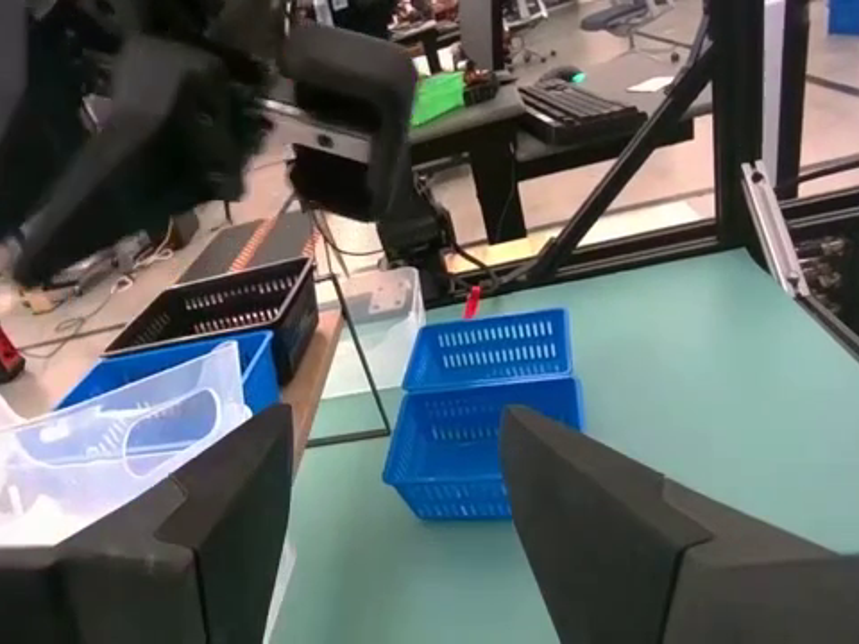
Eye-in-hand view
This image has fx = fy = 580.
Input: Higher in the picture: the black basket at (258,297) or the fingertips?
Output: The black basket at (258,297) is higher in the picture.
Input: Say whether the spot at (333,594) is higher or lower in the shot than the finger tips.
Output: The spot at (333,594) is lower in the shot.
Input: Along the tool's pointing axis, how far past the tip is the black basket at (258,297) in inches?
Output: Approximately 15.3 inches.
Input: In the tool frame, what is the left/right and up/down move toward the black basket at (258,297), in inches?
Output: The gripper should go 3.4 inches left and 3.7 inches down.
